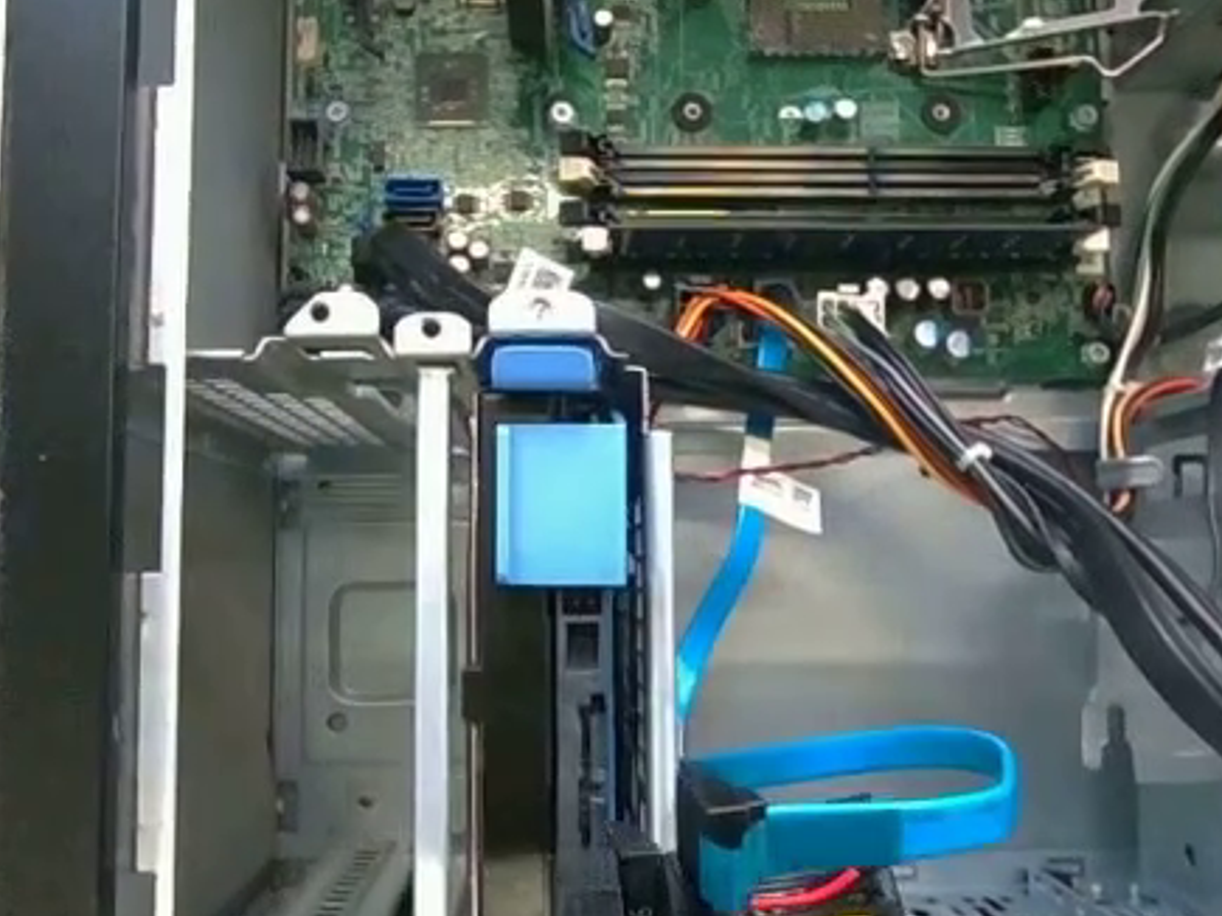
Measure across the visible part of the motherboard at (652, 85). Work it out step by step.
Actual size ≈ 24.1 cm
Edge pixels: (293, 85), (1099, 85)
Size in pixels = 1099 − 293 = 806 px
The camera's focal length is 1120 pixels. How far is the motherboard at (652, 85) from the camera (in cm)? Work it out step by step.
Depth = focal length × actual size ÷ size in pixels = 1120 × 24.1 ÷ 806 = 33.5 cm
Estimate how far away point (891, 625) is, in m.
0.338
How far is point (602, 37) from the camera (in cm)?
32.9
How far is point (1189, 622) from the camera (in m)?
0.235
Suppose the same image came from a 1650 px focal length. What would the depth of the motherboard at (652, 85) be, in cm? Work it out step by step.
Depth = focal length × actual size ÷ size in pixels = 1650 × 24.1 ÷ 806 = 49.3 cm
